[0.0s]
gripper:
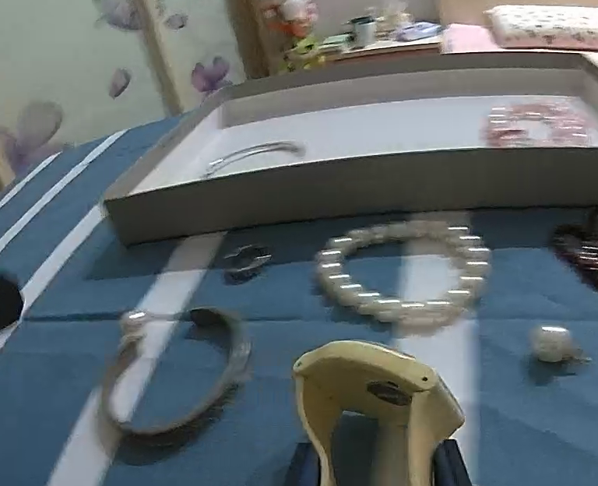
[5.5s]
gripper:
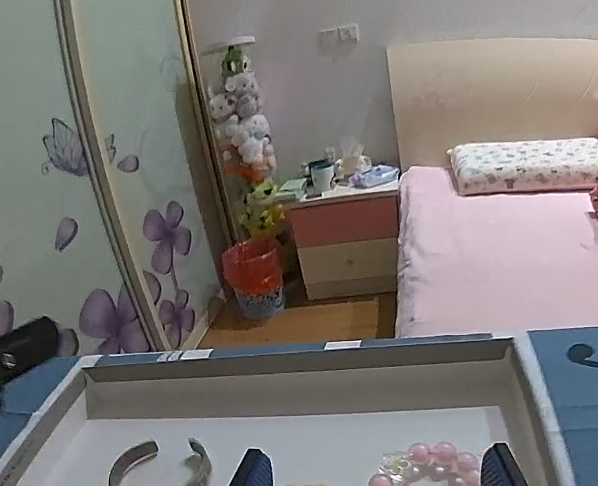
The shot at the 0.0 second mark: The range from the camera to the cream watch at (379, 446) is 13.5 cm.
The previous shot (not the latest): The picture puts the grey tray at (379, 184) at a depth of 22.7 cm.
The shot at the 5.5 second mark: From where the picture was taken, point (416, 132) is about 198.5 cm away.
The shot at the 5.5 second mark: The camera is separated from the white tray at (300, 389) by 30.3 cm.
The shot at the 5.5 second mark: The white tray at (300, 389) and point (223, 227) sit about 209.0 cm from each other.
